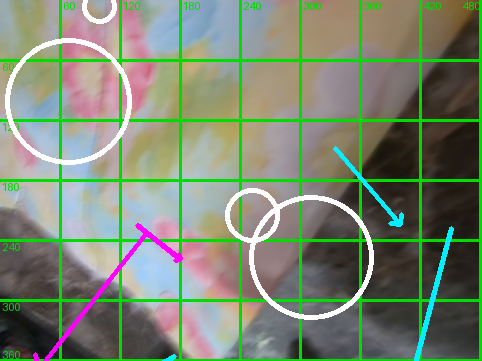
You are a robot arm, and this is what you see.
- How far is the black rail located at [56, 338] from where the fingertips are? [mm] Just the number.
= 302
